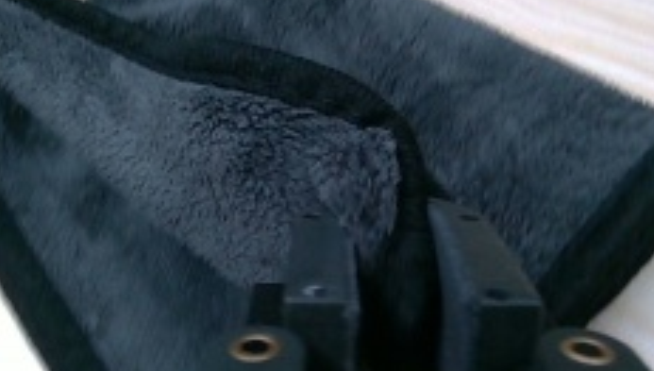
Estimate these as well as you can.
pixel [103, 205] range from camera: 17 centimeters
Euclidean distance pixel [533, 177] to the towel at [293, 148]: 5 centimeters
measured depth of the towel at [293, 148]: 11 centimeters
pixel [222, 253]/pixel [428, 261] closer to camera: pixel [428, 261]
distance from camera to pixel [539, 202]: 12 centimeters
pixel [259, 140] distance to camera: 11 centimeters
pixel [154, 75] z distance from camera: 13 centimeters
